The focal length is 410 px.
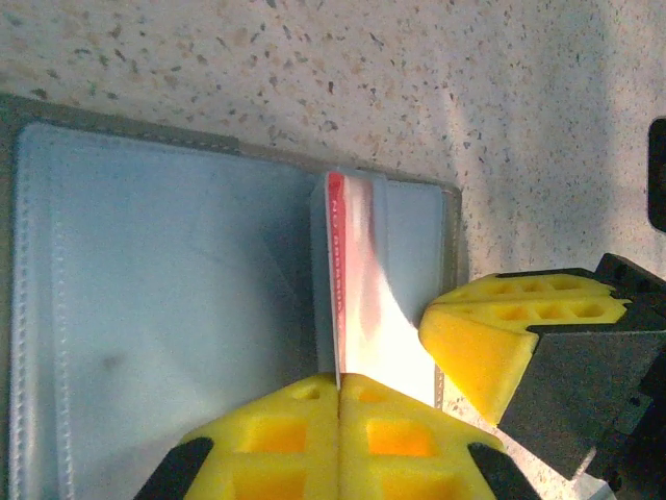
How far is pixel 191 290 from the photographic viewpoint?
10.2 cm

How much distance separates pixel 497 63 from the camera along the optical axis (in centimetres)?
17.7

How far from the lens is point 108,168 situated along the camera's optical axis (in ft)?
0.295

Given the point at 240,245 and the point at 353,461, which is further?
the point at 240,245

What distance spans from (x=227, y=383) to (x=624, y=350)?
11.4cm

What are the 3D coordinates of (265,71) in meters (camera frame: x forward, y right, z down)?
(0.114, -0.019, -0.050)

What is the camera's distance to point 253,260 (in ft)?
0.366

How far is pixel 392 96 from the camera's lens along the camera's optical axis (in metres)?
0.143

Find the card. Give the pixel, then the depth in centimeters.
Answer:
(335, 240), 9.9 centimeters

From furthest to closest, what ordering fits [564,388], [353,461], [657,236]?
[657,236]
[564,388]
[353,461]

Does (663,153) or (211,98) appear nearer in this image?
(211,98)

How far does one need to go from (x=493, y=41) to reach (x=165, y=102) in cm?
14.5

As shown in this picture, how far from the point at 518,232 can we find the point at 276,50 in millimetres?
147

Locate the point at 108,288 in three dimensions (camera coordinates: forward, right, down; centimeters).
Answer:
(9.2, -5.1, 0.9)

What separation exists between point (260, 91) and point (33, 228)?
0.214 feet

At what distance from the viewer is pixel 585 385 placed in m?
0.121

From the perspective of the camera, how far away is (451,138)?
163 millimetres

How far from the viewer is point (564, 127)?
0.219 metres
